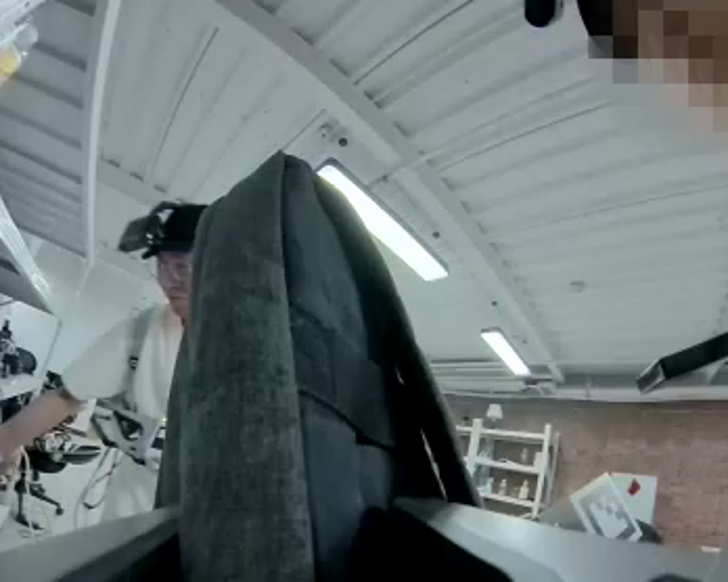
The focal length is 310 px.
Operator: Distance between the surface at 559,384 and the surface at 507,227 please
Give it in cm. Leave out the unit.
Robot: 268.0
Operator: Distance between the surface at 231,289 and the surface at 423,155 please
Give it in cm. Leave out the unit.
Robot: 197.0
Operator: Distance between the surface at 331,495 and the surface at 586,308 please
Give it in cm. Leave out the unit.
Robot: 337.2
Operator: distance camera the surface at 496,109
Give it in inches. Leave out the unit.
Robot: 59.9
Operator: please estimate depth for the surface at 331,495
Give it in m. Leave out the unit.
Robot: 0.080
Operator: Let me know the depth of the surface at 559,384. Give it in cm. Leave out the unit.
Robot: 375.0
